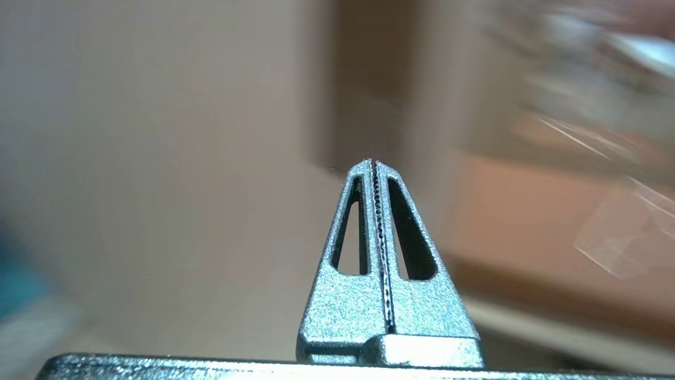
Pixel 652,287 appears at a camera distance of 608 mm.
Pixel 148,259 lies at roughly 561 mm from the camera.
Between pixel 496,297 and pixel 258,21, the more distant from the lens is pixel 496,297.
